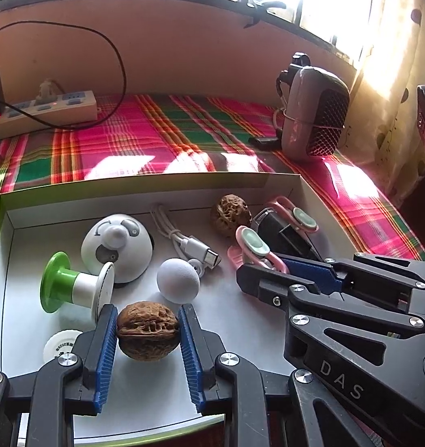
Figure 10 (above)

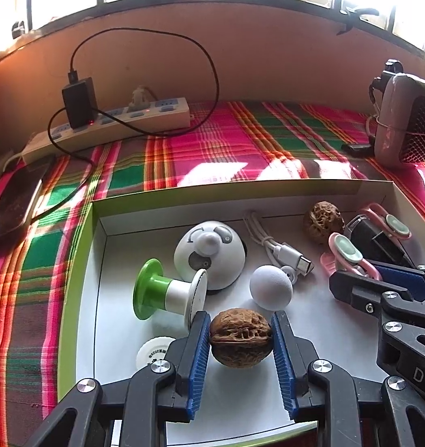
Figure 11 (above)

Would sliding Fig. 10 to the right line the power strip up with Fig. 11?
yes
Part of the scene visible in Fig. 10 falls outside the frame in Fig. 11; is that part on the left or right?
right
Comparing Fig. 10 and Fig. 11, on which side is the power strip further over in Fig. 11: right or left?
right
